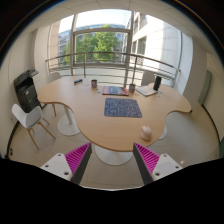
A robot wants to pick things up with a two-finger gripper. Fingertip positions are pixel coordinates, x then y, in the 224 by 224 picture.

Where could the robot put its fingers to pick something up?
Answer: [[139, 132], [152, 135]]

